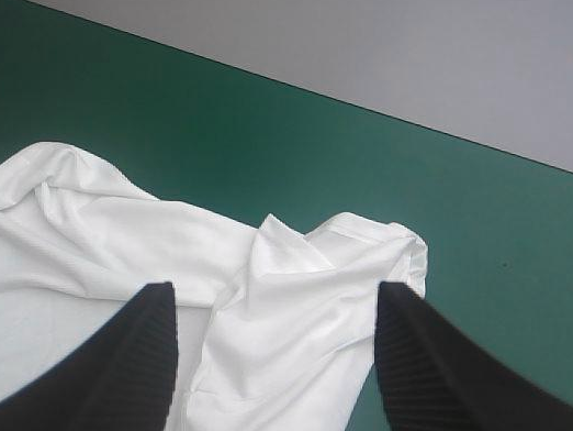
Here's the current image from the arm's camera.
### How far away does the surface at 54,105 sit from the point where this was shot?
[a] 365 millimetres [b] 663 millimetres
[b] 663 millimetres

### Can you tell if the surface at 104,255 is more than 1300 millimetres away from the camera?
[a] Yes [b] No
[b] No

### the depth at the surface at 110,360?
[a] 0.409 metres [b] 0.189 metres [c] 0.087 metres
[c] 0.087 metres

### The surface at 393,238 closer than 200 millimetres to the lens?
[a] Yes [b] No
[b] No

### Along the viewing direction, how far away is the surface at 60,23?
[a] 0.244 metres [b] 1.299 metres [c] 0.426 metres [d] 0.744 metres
[d] 0.744 metres

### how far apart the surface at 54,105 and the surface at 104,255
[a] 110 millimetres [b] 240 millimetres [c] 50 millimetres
[b] 240 millimetres

